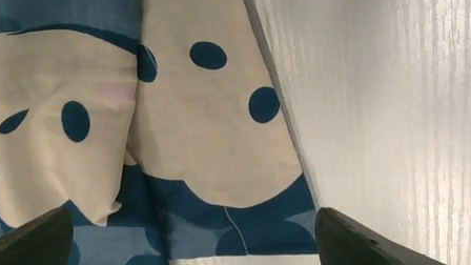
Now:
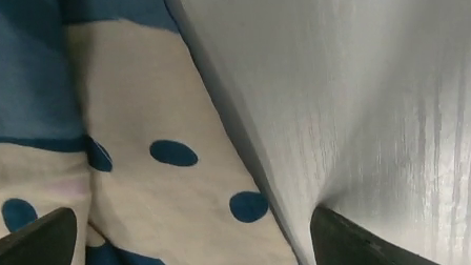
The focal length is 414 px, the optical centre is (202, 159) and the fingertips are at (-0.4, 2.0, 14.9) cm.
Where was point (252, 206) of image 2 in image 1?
[267, 104]
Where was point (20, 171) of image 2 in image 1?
[89, 63]
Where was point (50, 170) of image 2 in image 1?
[111, 66]
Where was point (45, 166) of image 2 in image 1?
[108, 61]
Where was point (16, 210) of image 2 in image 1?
[73, 113]
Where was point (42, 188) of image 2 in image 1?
[99, 90]
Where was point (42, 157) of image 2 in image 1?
[107, 51]
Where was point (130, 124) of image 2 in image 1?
[177, 28]
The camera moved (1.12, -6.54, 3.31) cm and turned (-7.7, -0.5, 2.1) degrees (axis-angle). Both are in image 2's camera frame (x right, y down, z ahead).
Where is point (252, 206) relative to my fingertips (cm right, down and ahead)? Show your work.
In image 1: (267, 104)
Lens distortion: small
With the camera's turn undone = (267, 104) rotated by (7.7, 0.5, -2.1) degrees = (269, 43)
Shift in y = 43 - 206 = -163 px
Pixels from centre = 43 - 159 = -116 px
Depth = (focal length · move down - pixels from centre · move ahead) / shift = (414 · (-6.54) - (-116) · 3.31) / (-163) = (-2707.56 - (-383.96)) / (-163) = -2323.6 / (-163) = 14.3 cm
Right of the camera = (x - centre x) · depth / focal length = (252 - 202) · 14.3 / 414 = 1.7 cm
Down from the camera = (y - centre y) · depth / focal length = (206 - 159) · 14.3 / 414 = 1.6 cm
From the fingertips = (right, down, depth) - fingertips = (1.7, 1.6, 14.3) - (-0.4, 2.0, 14.9) = (2.1, -0.4, -0.6) cm
Is that point where the fingertips would close? maybe
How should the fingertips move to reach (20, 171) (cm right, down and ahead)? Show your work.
In image 1: (89, 63)
Lens distortion: small
With the camera's turn undone = (89, 63) rotated by (7.7, 0.5, -2.1) degrees = (84, 7)
Shift in y = 7 - 171 = -164 px
Pixels from centre = 7 - 159 = -152 px
Depth = (focal length · move down - pixels from centre · move ahead) / shift = (414 · (-6.54) - (-152) · 3.31) / (-164) = (-2707.56 - (-503.12)) / (-164) = -2204.44 / (-164) = 13.4 cm
Right of the camera = (x - centre x) · depth / focal length = (20 - 202) · 13.4 / 414 = -5.9 cm
Down from the camera = (y - centre y) · depth / focal length = (171 - 159) · 13.4 / 414 = 0.4 cm
From the fingertips = (right, down, depth) - fingertips = (-5.9, 0.4, 13.4) - (-0.4, 2.0, 14.9) = (-5.5, -1.6, -1.5) cm
Is that point where the fingertips would close? no
